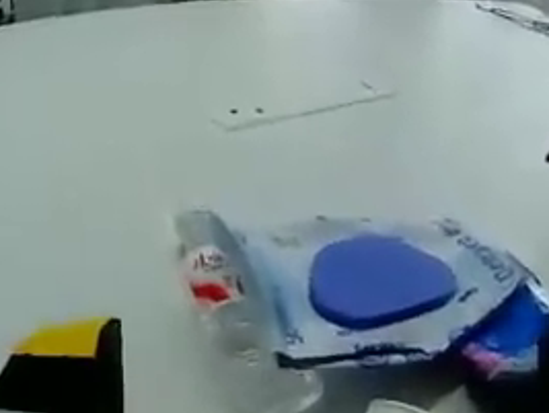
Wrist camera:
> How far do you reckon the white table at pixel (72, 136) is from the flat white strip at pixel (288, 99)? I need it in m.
0.294m
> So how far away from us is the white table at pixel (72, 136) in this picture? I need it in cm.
46.6cm
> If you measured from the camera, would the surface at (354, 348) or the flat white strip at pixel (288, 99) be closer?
the surface at (354, 348)
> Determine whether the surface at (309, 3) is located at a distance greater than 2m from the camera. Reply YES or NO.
NO
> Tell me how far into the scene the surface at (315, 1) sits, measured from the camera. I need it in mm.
1094mm
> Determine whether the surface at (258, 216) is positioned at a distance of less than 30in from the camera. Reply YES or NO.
YES
